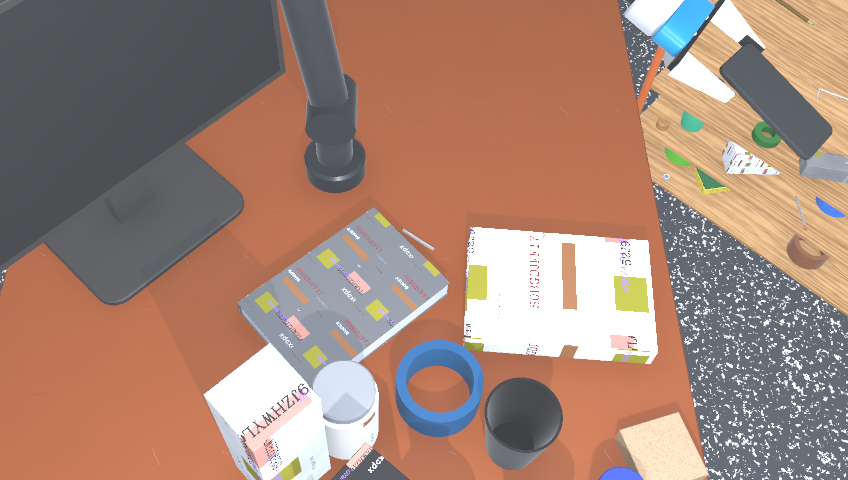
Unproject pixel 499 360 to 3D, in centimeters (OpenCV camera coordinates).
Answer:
(9.0, 14.3, 102.2)

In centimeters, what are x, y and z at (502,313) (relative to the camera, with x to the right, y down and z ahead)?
(9.3, 8.7, 101.8)

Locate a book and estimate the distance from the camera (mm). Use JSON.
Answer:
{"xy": [344, 296], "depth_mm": 1026}

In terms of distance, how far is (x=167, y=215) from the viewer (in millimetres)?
1096

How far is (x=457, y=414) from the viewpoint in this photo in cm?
93.4

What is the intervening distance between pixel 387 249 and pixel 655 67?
1207 mm

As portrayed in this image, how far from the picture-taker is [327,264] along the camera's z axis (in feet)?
3.437

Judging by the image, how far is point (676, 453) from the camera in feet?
3.102

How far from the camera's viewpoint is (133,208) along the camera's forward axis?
108.6cm

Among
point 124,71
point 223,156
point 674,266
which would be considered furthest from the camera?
point 674,266

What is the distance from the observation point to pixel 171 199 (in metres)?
1.109

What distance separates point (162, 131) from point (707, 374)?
1464 mm

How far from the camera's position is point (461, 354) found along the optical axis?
0.972 meters

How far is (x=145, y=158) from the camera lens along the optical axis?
3.370 feet

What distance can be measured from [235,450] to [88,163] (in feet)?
1.200

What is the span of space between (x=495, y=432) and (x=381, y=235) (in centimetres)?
27.9

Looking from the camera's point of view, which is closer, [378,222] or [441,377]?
[441,377]

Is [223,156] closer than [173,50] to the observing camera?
No
